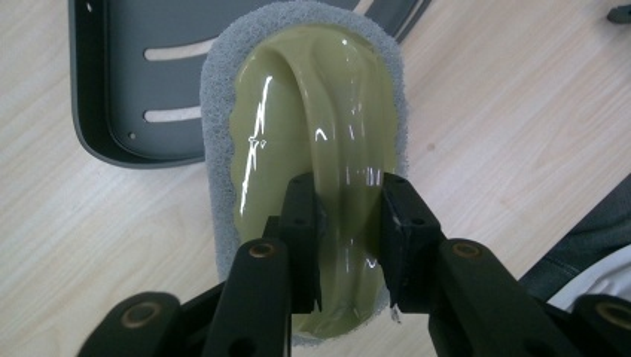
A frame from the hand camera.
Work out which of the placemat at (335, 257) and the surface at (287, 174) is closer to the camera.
can't see any placemat

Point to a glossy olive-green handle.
(328, 127)

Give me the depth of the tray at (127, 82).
approx. 21.0cm

